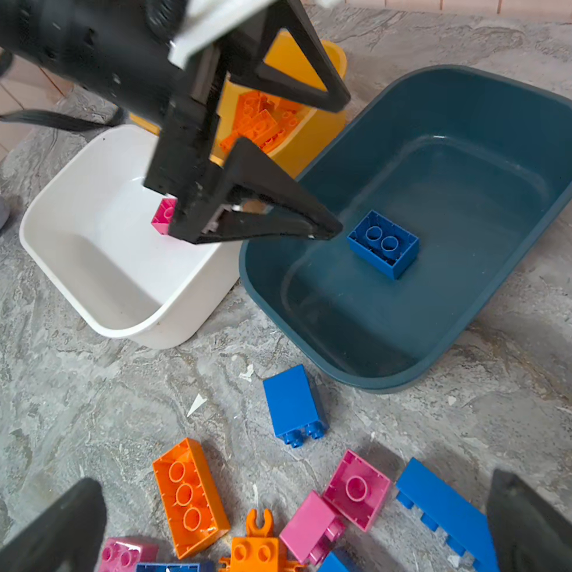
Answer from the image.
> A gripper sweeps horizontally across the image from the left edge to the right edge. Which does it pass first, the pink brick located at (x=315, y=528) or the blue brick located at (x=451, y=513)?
the pink brick
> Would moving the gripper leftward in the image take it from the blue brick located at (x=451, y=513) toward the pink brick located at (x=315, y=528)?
yes
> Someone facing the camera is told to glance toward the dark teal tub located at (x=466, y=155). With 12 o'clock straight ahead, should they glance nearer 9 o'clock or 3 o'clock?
9 o'clock
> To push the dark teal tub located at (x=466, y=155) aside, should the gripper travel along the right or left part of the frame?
right
